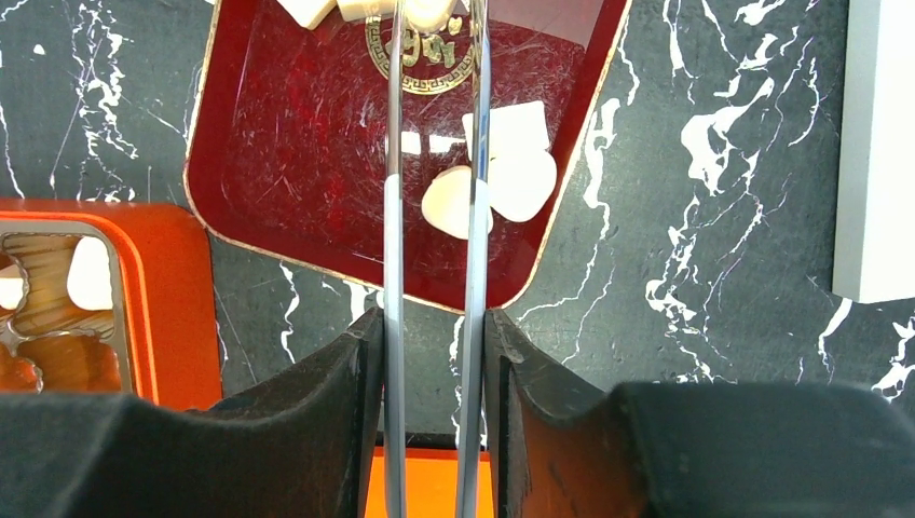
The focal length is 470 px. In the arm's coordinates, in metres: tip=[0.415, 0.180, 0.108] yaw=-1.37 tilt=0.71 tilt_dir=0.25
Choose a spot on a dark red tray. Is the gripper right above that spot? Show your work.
Dark red tray: pixel (284, 173)
Spot straight below the gripper: (448, 269)
Offset right in the image: about -0.080 m
Offset up in the image: about 0.048 m
Image right, in the arm's axes = (cos(yaw), sin(yaw)) = (cos(-1.37), sin(-1.37)) = (0.199, -0.980)
Image up, in the arm's axes = (-sin(yaw), cos(yaw)) = (0.980, 0.199)
Move = offset right * image right + offset up * image up = -0.080 * (0.199, -0.980) + 0.048 * (0.980, 0.199) = (0.031, 0.088) m
Goal = tip + move = (0.415, 0.180) + (0.031, 0.088) = (0.446, 0.268) m
Distance to move = sqrt(0.031^2 + 0.088^2) = 0.093 m
Lined up (within 0.02 m)? 0.093 >= 0.02, so no
